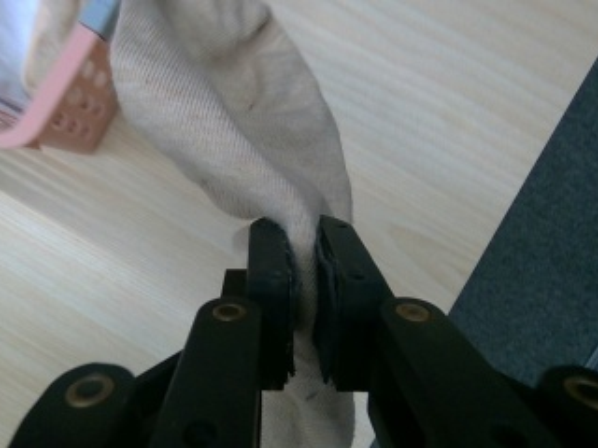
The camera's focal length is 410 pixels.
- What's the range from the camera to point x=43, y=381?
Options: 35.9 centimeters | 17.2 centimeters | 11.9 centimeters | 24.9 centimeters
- 24.9 centimeters
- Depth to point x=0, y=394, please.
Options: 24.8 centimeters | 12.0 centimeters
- 24.8 centimeters
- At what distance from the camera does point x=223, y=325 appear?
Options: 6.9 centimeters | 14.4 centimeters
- 6.9 centimeters
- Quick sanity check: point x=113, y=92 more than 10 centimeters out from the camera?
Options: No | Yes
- Yes
